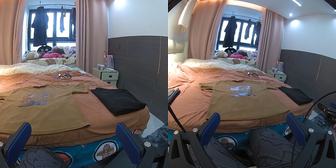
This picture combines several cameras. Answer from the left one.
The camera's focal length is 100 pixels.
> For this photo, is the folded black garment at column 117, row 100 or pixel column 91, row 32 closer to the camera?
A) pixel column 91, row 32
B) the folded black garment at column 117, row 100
B
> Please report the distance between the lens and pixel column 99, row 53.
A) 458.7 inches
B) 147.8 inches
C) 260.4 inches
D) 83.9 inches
D
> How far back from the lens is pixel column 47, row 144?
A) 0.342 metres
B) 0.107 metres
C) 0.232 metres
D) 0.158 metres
A
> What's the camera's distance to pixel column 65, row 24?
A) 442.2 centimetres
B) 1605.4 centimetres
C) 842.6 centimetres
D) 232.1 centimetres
D
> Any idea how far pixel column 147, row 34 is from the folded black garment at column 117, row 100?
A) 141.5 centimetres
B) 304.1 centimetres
A
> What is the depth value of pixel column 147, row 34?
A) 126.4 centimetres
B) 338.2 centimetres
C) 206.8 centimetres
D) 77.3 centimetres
A
